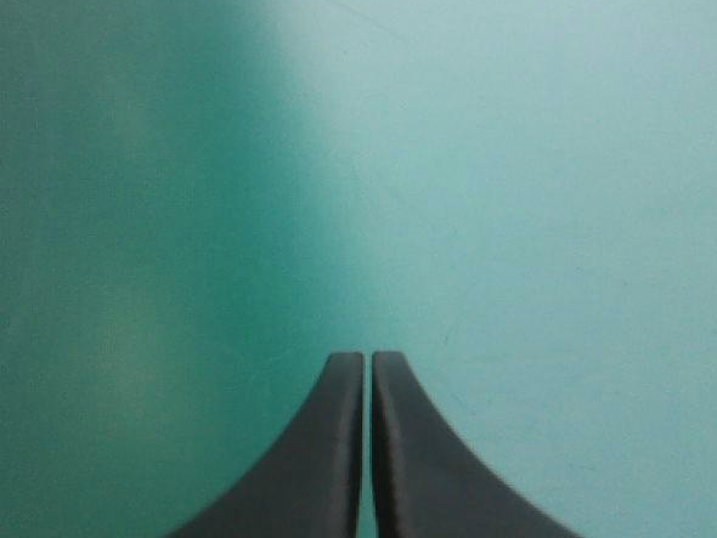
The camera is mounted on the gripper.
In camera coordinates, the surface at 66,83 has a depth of 40 centimeters.
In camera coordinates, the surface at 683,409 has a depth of 23 centimeters.
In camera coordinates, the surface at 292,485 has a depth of 7 centimeters.
